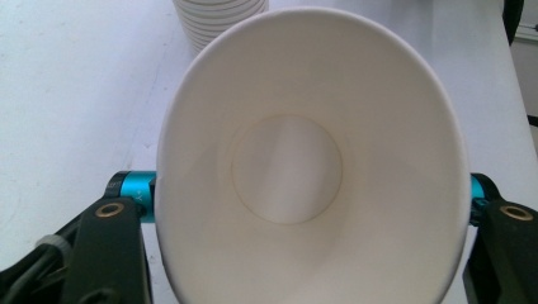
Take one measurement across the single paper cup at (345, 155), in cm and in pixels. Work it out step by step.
Physical size ~ 8.2 cm
Opposite edges: (157, 155), (466, 155)
Size in pixels = 466 - 157 = 309 px
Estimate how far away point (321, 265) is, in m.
0.095
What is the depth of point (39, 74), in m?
0.236
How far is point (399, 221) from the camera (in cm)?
8.4
